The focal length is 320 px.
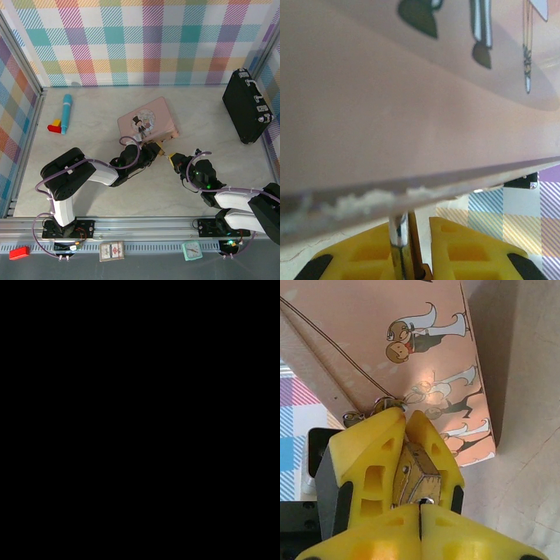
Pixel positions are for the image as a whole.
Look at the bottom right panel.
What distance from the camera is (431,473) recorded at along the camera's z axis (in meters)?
0.134

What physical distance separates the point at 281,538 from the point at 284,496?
26.03 inches

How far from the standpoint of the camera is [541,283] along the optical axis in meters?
0.194

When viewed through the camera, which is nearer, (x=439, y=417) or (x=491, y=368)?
(x=439, y=417)

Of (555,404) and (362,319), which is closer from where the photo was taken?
(362,319)

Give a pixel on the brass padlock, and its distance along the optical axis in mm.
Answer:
[423,480], 133 mm

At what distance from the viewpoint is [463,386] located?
17.0 centimetres

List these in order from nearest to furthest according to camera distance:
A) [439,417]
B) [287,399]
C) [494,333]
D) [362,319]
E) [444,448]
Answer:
[362,319], [444,448], [439,417], [494,333], [287,399]

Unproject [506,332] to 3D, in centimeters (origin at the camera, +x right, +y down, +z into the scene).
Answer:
(6.5, -6.6, 24.0)

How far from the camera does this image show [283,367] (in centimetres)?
86.2

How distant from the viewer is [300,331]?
4.93 inches

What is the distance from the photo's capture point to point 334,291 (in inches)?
4.55

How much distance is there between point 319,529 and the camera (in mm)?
170

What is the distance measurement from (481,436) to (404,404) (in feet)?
0.256

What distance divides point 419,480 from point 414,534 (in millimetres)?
59

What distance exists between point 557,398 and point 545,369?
2.1 cm

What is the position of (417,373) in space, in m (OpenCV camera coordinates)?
(-0.001, -0.023, 0.156)

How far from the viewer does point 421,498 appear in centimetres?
13.5
